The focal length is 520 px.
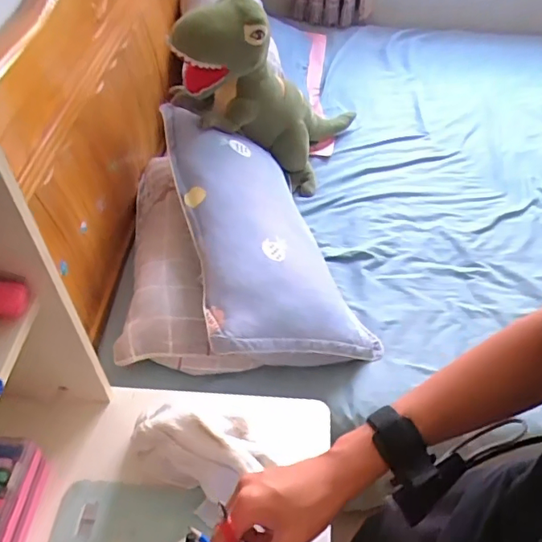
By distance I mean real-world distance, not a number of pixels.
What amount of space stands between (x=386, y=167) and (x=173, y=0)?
99.8cm

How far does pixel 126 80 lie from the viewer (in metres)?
1.31

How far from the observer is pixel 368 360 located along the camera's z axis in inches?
43.80

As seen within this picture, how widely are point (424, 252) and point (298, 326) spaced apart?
54.2 centimetres

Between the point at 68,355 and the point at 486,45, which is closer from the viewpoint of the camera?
the point at 68,355

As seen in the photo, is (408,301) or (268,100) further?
(268,100)

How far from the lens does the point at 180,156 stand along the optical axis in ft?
3.94

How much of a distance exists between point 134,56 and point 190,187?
19.00 inches

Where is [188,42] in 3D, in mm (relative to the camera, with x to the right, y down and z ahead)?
(-190, -527, 1200)

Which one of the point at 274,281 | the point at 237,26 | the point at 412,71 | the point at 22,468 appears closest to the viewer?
the point at 22,468

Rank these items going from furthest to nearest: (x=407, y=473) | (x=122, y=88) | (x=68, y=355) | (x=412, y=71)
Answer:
1. (x=412, y=71)
2. (x=122, y=88)
3. (x=68, y=355)
4. (x=407, y=473)

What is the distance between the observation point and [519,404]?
1.358 feet

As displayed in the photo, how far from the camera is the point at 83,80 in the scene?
43.45 inches

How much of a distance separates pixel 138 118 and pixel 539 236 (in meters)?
1.14

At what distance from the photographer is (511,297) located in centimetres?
125.3

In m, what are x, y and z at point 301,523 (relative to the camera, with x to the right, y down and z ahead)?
(0.024, 0.201, 0.415)

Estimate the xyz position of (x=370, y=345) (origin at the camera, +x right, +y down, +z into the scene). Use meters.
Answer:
(0.214, 0.160, 1.118)

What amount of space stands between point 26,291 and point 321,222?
989 mm

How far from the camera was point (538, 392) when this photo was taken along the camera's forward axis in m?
0.41

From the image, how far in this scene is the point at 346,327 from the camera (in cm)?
108.2

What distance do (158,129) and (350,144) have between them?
0.64 metres

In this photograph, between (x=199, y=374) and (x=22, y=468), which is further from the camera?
(x=199, y=374)

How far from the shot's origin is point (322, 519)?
417 millimetres
